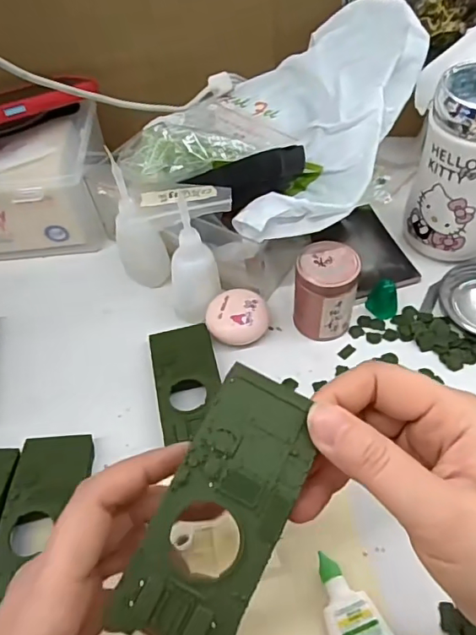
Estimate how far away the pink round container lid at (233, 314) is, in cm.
38.6
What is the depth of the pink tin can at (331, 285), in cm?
37.2
